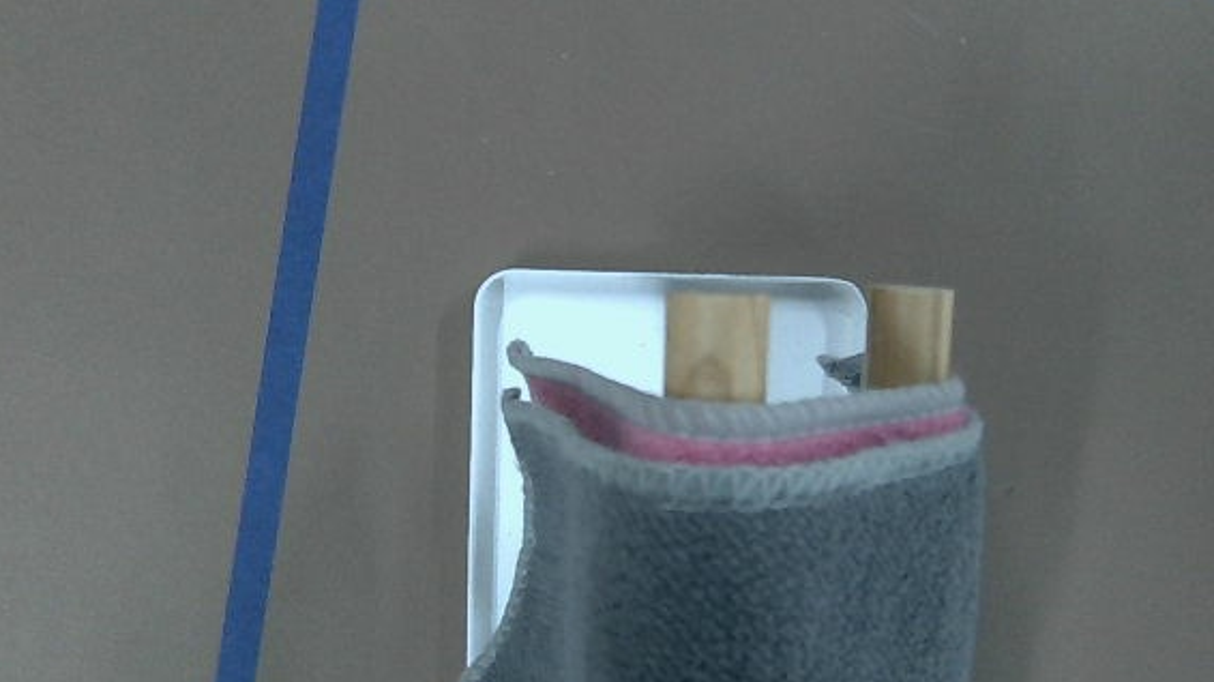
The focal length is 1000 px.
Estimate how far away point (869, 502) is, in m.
0.14
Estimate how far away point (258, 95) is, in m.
0.25
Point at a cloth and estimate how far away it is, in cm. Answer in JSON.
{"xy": [730, 646], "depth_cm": 13.7}
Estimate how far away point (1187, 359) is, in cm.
29.6
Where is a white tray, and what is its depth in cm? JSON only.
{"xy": [593, 318], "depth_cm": 26.9}
